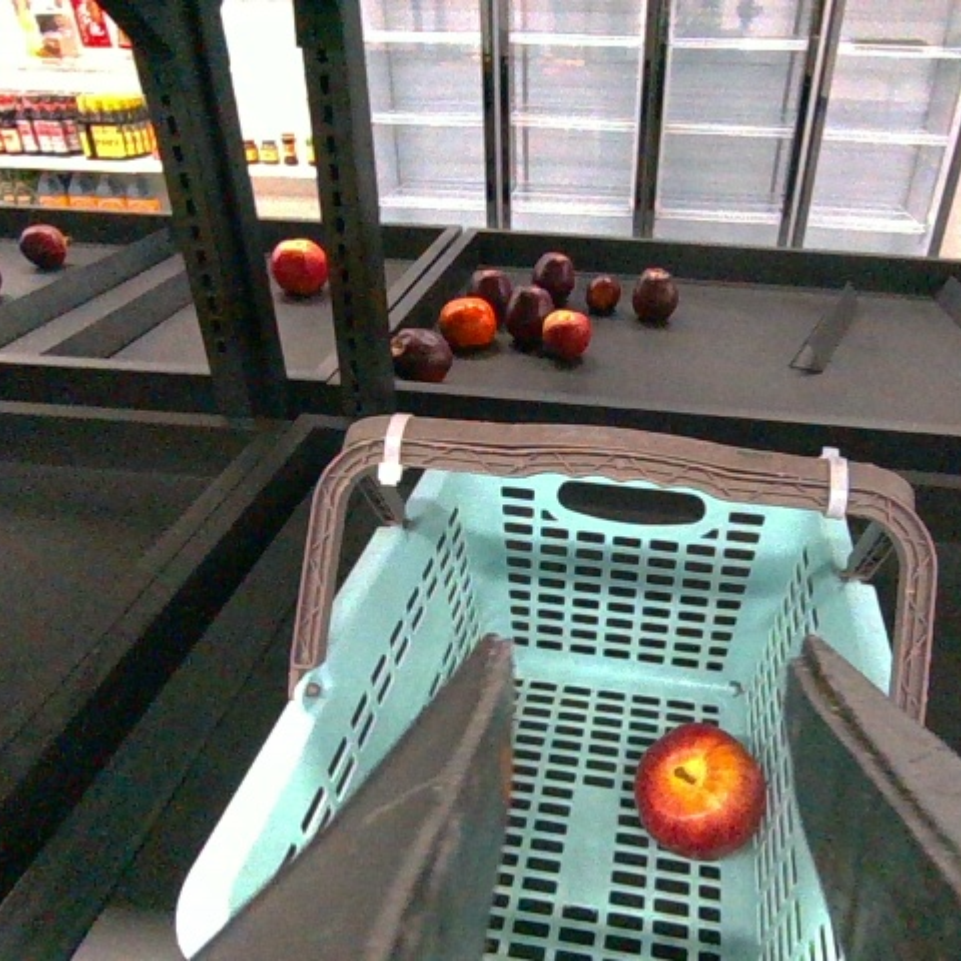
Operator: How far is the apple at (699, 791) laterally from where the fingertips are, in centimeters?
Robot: 7 centimeters to the right
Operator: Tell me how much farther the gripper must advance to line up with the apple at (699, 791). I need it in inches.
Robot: 10 inches
